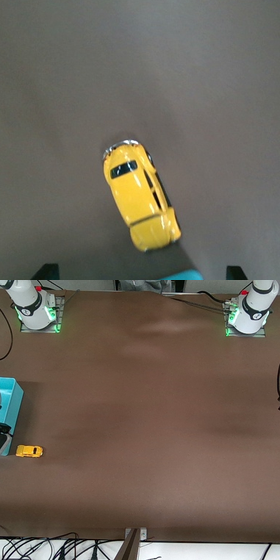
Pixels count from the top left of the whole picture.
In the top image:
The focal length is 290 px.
Prompt: distance gripper fingertips→the car near column 141, row 205? No need to be exact.
Response: Roughly 9 cm.

